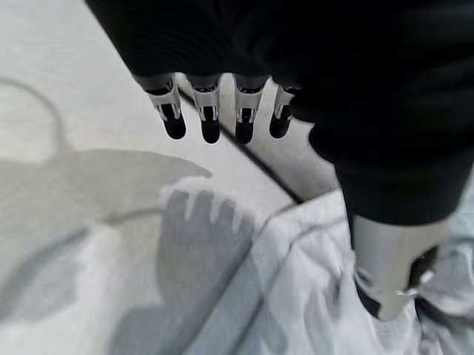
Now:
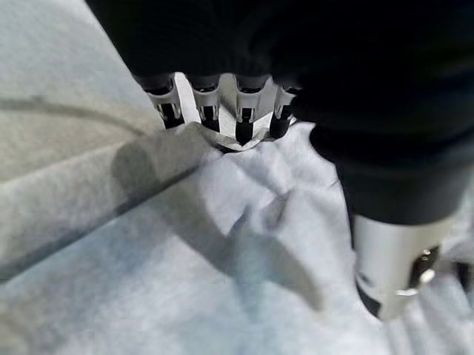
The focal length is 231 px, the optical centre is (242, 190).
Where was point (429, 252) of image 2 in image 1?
on the gripper
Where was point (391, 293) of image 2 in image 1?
on the gripper
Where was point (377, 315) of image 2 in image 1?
on the gripper
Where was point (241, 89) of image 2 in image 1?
on the gripper
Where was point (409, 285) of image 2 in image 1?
on the gripper
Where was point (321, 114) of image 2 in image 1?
on the gripper
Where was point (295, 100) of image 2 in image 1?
on the gripper
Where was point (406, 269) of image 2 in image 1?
on the gripper
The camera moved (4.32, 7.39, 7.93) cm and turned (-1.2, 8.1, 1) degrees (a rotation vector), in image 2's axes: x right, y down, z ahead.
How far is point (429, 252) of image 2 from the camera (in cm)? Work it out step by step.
Same point in image 1: it moves with the camera, so can't triangulate
Depth by eye ≈ 6.8 cm
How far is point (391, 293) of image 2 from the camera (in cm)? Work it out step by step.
Same point in image 1: it moves with the camera, so can't triangulate
Depth by eye ≈ 8.1 cm
